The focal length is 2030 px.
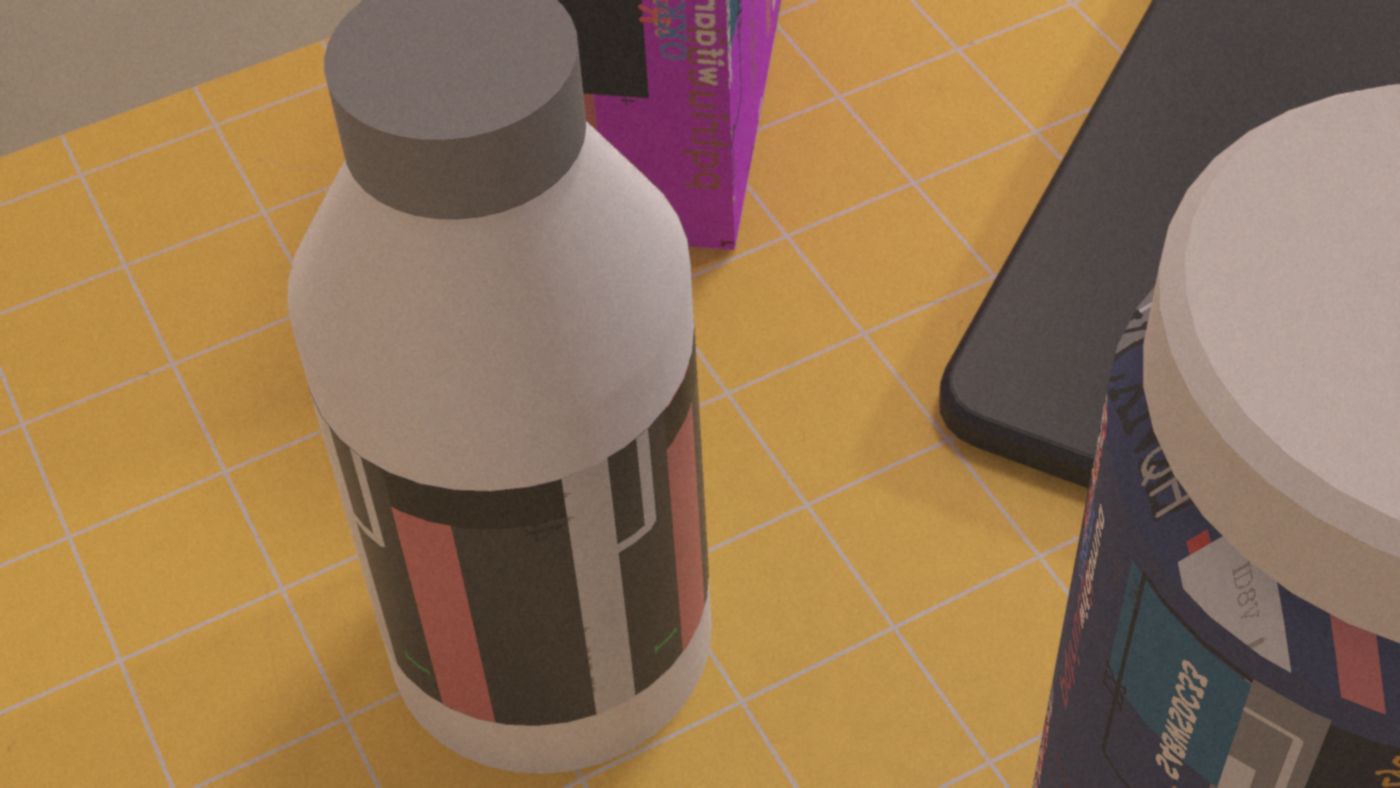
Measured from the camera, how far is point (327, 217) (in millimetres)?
258

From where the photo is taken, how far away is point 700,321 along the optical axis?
1.246ft

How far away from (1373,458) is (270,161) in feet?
0.942

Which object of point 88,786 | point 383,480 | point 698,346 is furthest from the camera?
point 698,346

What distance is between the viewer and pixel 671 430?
0.275 metres

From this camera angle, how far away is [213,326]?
0.383 meters

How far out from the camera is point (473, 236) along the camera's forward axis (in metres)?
0.244

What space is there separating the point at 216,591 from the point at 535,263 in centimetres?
12.6

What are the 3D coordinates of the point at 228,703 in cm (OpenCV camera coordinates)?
(-7.7, 5.0, 33.1)

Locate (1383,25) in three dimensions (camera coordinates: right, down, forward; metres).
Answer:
(0.138, -0.075, 0.412)

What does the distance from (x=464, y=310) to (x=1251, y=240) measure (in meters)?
0.101

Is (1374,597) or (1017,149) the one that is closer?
(1374,597)

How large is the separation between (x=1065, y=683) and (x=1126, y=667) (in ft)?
0.081

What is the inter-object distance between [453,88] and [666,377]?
0.051 meters

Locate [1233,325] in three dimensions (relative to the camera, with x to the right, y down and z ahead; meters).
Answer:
(0.046, -0.006, 0.176)

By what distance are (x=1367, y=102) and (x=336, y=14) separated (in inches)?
27.58

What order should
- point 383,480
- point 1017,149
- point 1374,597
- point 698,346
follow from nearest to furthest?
point 1374,597
point 383,480
point 698,346
point 1017,149

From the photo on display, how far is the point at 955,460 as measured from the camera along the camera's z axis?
357 mm

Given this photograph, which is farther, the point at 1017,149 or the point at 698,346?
the point at 1017,149

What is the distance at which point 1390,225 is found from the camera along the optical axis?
18.3 cm

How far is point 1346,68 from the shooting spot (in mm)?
405

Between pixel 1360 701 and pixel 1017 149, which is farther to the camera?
pixel 1017 149

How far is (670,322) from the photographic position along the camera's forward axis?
0.861 ft
